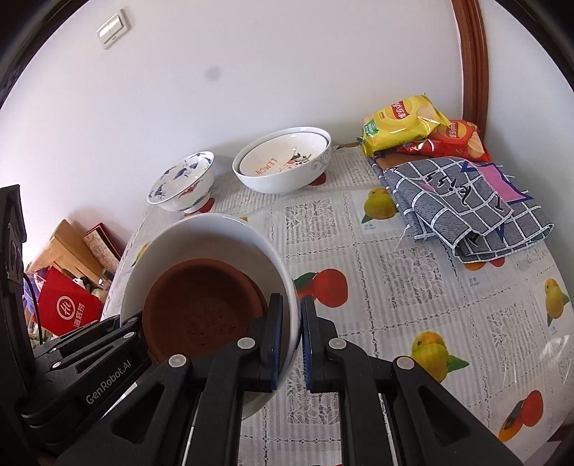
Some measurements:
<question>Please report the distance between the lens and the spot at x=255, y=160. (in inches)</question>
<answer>Roughly 17.7in from the viewpoint.</answer>
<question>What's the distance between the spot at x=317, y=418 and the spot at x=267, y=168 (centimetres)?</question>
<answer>Somewhere around 45.2cm.</answer>
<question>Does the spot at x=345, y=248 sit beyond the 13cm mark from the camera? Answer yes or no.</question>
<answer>yes</answer>
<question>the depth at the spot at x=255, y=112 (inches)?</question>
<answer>Roughly 17.2in from the viewpoint.</answer>
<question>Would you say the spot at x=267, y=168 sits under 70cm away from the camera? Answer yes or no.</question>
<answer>yes</answer>
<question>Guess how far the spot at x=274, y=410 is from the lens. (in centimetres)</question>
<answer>Roughly 19.0cm from the viewpoint.</answer>
